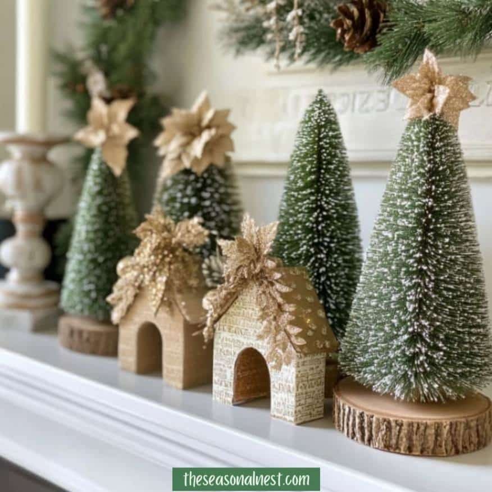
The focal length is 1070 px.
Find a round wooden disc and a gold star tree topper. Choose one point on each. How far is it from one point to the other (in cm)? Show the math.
Round wooden disc: at (88, 336), depth ≈ 99.2 cm
Gold star tree topper: at (194, 139), depth ≈ 95.2 cm
Difference across the image ≈ 20.6 cm
Depth difference = 99.2 - 95.2 = 4.0 cm
Straight-line distance = sqrt(difference across the image^2 + depth difference^2) = sqrt(20.6^2 + 4.0^2) = 21.0 cm
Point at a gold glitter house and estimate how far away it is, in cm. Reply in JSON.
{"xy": [163, 303], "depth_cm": 89.1}
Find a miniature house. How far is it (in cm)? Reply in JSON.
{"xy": [251, 352], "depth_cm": 86.2}
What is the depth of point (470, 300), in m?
0.778
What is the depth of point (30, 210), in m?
1.108
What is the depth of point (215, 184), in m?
0.958
